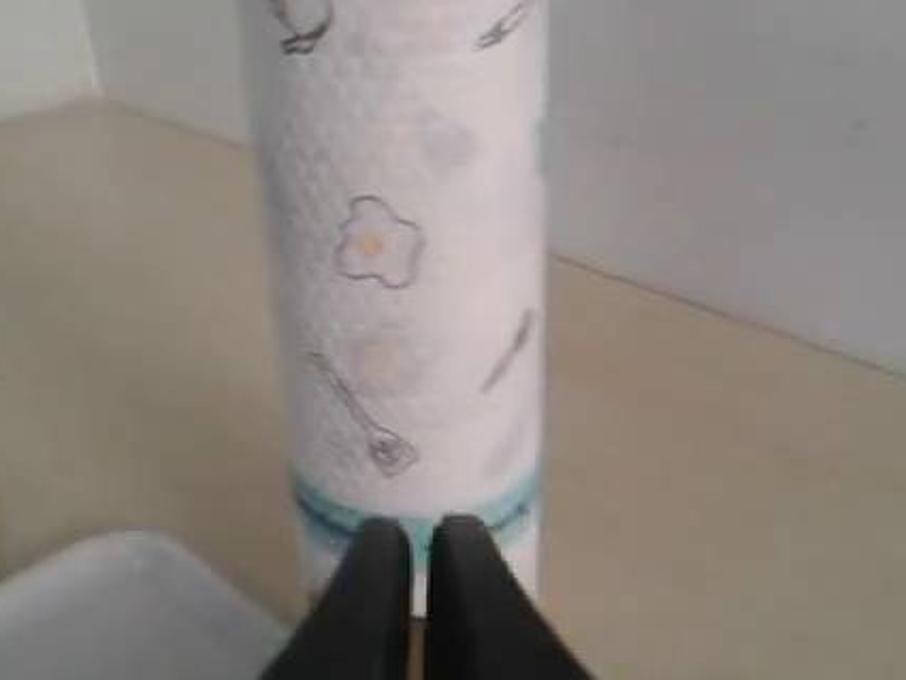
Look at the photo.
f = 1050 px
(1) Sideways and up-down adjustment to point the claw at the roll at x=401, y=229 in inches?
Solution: 0.2 inches to the left / 0.1 inches up
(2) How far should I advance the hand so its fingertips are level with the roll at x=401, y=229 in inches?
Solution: 5.6 inches
